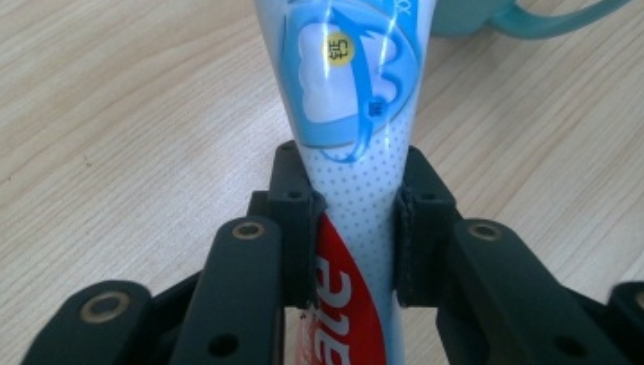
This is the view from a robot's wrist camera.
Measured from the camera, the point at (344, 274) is 8.6 centimetres away.
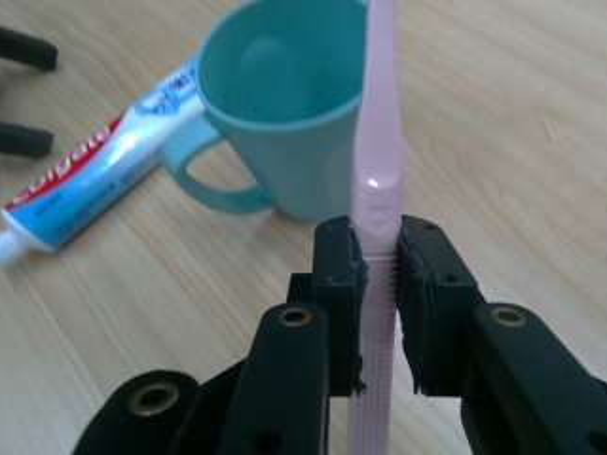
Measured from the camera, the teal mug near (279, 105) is 24.7 centimetres away.
